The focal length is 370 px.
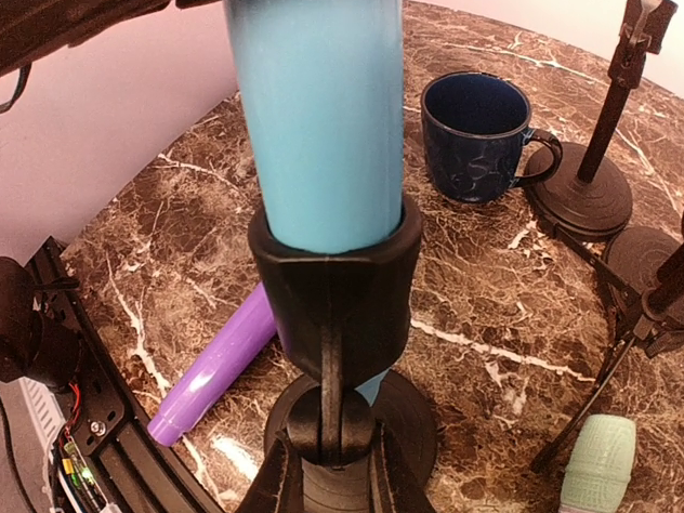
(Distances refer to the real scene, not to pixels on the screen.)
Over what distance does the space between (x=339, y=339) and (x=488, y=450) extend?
19.5 cm

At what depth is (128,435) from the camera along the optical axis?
0.823 ft

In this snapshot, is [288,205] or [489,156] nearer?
[288,205]

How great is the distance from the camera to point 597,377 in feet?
0.696

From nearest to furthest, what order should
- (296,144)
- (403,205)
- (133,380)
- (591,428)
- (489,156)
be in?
(296,144) < (403,205) < (591,428) < (489,156) < (133,380)

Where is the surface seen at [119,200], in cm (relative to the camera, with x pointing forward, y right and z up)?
(40.9, -28.2, 7.1)

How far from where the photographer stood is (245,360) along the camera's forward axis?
0.830ft

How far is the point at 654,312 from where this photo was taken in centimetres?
17.0

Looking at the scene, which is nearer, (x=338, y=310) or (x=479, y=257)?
(x=338, y=310)

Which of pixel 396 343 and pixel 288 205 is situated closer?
pixel 288 205

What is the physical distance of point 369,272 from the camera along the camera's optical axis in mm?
77

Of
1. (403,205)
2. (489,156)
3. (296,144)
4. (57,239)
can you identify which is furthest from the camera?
(57,239)

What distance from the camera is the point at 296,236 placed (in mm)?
76

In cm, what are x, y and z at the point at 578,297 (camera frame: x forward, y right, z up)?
(25.2, 18.7, -3.2)

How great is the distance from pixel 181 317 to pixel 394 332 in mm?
264

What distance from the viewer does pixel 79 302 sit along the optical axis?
0.336 meters

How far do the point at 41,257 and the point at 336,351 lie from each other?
0.512 meters

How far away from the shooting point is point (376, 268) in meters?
0.077

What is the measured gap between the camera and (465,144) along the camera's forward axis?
248mm

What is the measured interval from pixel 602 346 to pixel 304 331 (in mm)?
255

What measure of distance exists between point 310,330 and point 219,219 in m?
0.300

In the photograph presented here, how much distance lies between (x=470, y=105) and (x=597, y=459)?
0.958 ft

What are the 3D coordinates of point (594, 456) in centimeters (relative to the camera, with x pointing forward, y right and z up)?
(16.4, 15.2, -11.9)
